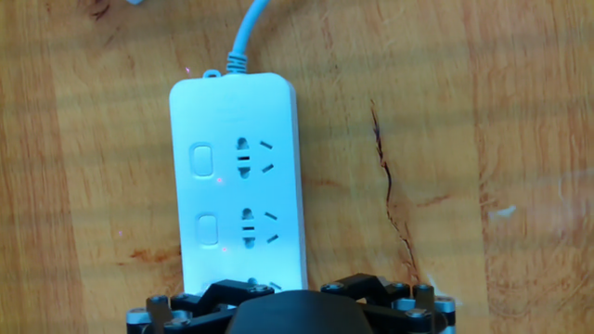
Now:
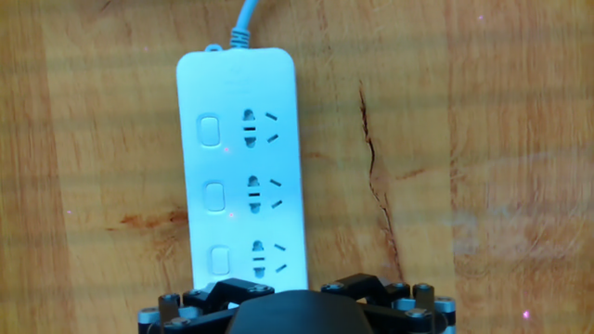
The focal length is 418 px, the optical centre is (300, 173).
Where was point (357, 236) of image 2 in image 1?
[376, 270]
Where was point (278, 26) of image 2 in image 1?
[281, 47]
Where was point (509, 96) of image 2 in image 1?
[545, 108]
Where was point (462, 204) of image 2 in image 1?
[496, 233]
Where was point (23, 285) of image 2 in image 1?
[42, 320]
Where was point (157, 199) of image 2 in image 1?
[165, 232]
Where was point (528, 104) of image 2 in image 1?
[570, 116]
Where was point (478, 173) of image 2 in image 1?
[513, 198]
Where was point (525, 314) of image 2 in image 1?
out of view
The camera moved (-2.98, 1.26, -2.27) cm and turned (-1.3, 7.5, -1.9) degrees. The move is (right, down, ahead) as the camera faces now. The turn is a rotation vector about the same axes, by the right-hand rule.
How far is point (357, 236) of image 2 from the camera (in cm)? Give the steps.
In image 1: (376, 270)
Lens distortion: small
Corrected for the turn = (376, 270) rotated by (1.3, -7.5, 1.9) degrees = (317, 260)
Parallax in x = 317 - 357 = -40 px
Pixels from centre = 317 - 300 = 17 px
Depth = (focal length · move right - pixels from centre · move ahead) / parallax = (418 · (-2.98) - 17 · (-2.27)) / (-40) = (-1245.64 - (-38.59)) / (-40) = -1207.05 / (-40) = 30.2 cm
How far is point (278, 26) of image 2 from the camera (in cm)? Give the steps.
In image 1: (281, 47)
Lens distortion: small
Corrected for the turn = (281, 47) rotated by (1.3, -7.5, 1.9) degrees = (230, 33)
Parallax in x = 230 - 278 = -48 px
Pixels from centre = 230 - 300 = -70 px
Depth = (focal length · move right - pixels from centre · move ahead) / parallax = (418 · (-2.98) - (-70) · (-2.27)) / (-48) = (-1245.64 - 158.9) / (-48) = -1404.54 / (-48) = 29.3 cm
